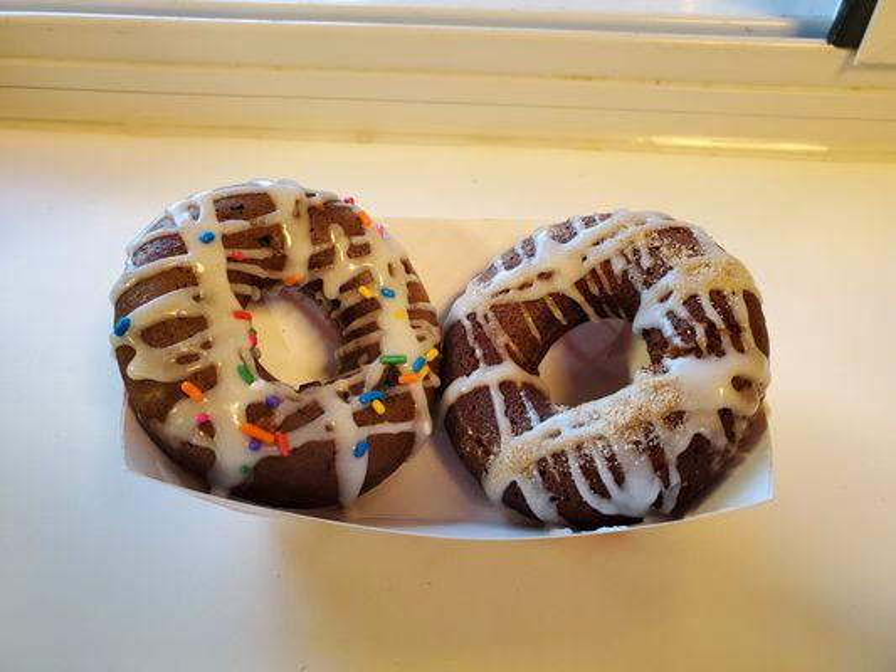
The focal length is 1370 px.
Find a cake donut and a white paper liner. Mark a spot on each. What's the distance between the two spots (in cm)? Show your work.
Cake donut: at (222, 351), depth ≈ 33.0 cm
White paper liner: at (439, 466), depth ≈ 35.7 cm
Gap in the image plane ≈ 6.0 cm
Depth gap = 35.7 − 33.0 = 2.7 cm
Total distance = √(gap in the image plane² + depth gap²) = √(6.0² + 2.7²) = 6.6 cm
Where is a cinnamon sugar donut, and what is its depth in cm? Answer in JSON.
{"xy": [634, 419], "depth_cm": 32.8}
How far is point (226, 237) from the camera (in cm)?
34.2
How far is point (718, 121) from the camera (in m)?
0.438
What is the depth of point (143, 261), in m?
0.338
